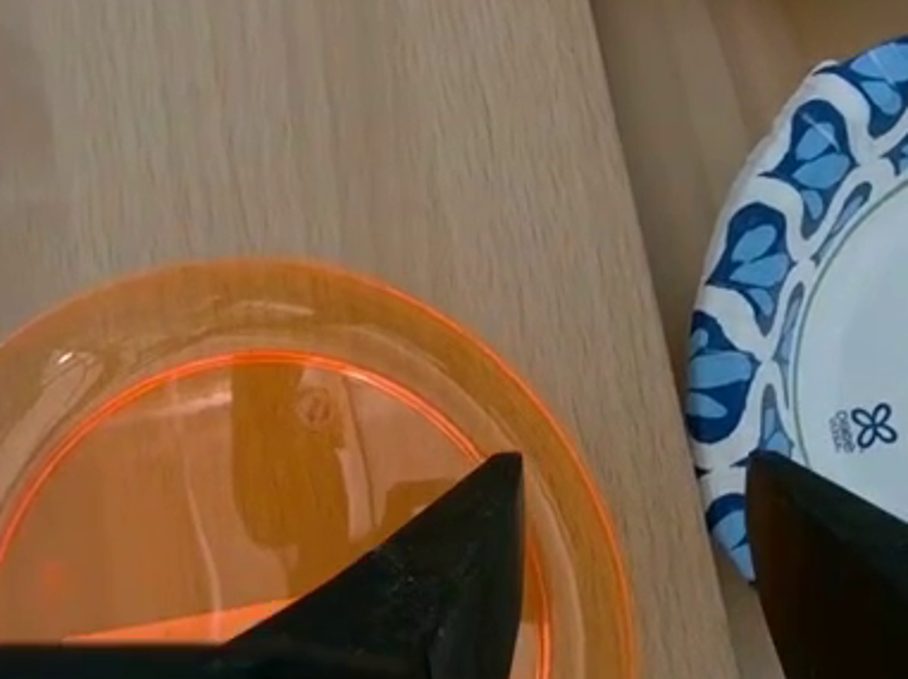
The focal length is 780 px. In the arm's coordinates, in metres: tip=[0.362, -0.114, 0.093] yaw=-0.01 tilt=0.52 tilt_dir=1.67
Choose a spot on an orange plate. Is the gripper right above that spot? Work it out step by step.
Orange plate: pixel (172, 463)
Spot straight below the gripper: (638, 478)
Error right in the image ≈ -0.098 m
Error up in the image ≈ 0.003 m
Image right, in the arm's axes = (cos(yaw), sin(yaw)) = (cos(-0.01), sin(-0.01)) = (1.000, -0.010)
Image up, in the arm's axes = (-sin(yaw), cos(yaw)) = (0.010, 1.000)
Move = error right × image right + error up × image up = -0.098 × (1.000, -0.010) + 0.003 × (0.010, 1.000) = (-0.098, 0.004) m
New position = tip + move = (0.362, -0.114) + (-0.098, 0.004) = (0.264, -0.110) m
Distance to move = √((-0.098)² + 0.004²) = 0.098 m
Lined up (within 0.02 m)? 0.098 ≥ 0.02, so no
